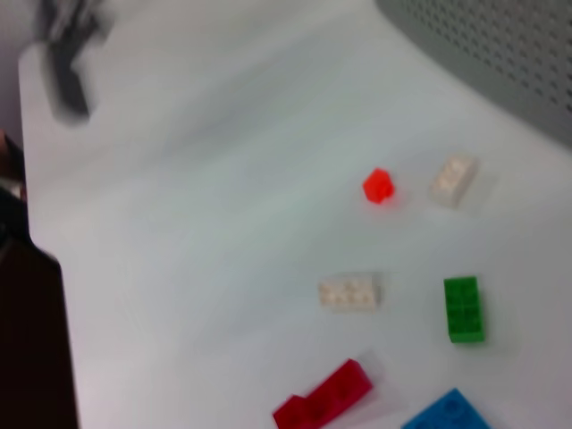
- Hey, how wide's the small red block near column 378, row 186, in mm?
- I'd estimate 20 mm.
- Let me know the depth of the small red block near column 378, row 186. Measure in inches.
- 13.1 in from the camera.
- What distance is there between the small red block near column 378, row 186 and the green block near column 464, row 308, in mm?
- Estimated: 97 mm.
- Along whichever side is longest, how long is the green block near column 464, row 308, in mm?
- It measures roughly 34 mm.
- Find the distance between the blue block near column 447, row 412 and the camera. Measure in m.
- It's about 0.244 m away.
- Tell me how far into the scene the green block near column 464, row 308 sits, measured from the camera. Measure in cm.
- Roughly 26.9 cm.
